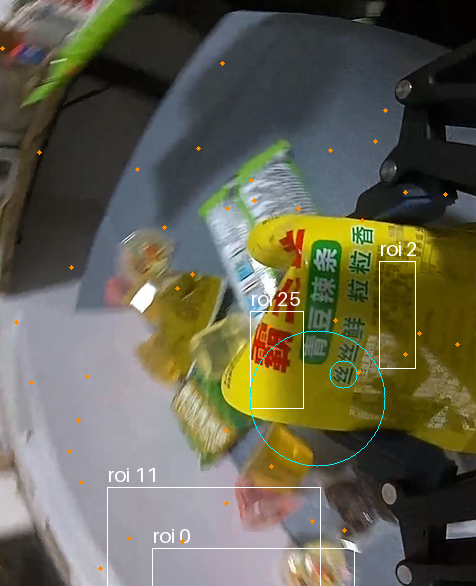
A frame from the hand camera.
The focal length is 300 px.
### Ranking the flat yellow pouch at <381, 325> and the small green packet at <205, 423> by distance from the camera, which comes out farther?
the small green packet

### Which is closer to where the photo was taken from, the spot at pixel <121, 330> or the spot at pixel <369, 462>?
the spot at pixel <369, 462>

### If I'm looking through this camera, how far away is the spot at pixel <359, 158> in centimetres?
roughly 14.8 centimetres

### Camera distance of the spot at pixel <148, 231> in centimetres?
roughly 28.0 centimetres

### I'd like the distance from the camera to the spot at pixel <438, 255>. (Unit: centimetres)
roughly 8.1 centimetres

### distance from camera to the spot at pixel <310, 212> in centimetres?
roughly 16.5 centimetres

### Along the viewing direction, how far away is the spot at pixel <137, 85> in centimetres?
roughly 79.7 centimetres

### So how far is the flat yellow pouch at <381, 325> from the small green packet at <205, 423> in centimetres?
roughly 13.4 centimetres

